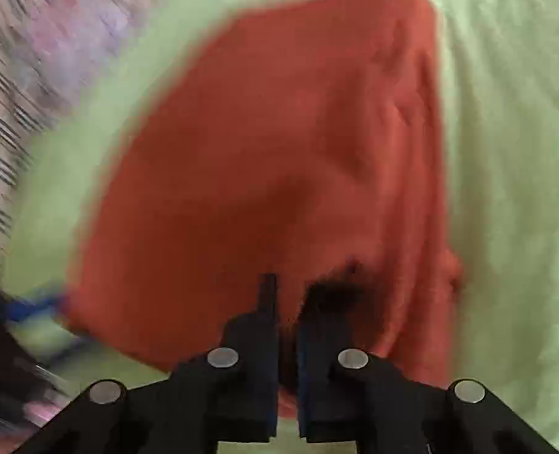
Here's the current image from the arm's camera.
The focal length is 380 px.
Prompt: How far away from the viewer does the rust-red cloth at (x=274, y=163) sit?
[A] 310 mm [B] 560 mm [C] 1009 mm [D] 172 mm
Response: [D] 172 mm

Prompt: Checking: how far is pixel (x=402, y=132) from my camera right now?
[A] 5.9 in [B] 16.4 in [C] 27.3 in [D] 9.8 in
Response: [A] 5.9 in

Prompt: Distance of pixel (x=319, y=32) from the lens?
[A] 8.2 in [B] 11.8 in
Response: [A] 8.2 in

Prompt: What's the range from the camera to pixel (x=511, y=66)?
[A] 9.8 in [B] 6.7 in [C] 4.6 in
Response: [B] 6.7 in

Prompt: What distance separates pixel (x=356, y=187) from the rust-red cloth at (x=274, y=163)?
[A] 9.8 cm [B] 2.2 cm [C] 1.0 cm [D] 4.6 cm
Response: [D] 4.6 cm

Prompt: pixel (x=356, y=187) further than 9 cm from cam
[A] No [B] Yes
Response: [B] Yes

